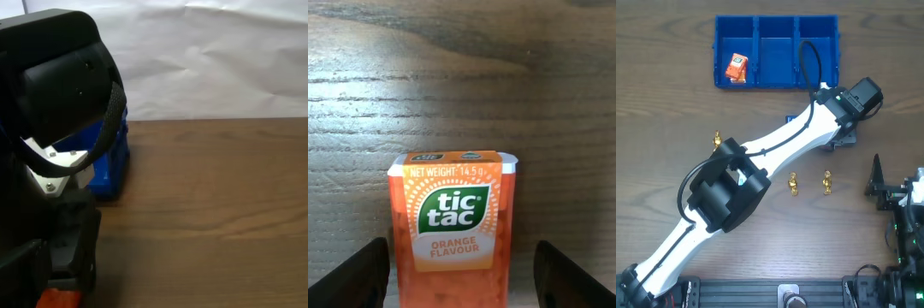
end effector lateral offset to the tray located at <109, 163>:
100 millimeters left
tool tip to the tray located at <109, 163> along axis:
241 millimeters
